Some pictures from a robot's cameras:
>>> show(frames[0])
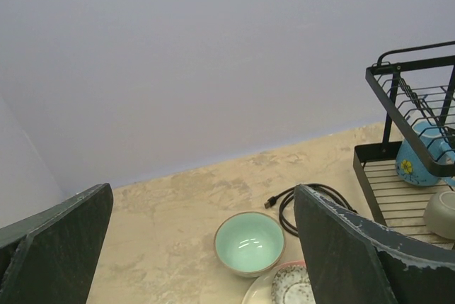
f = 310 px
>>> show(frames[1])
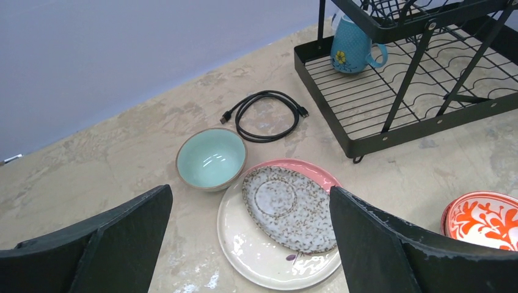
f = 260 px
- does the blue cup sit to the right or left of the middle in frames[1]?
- right
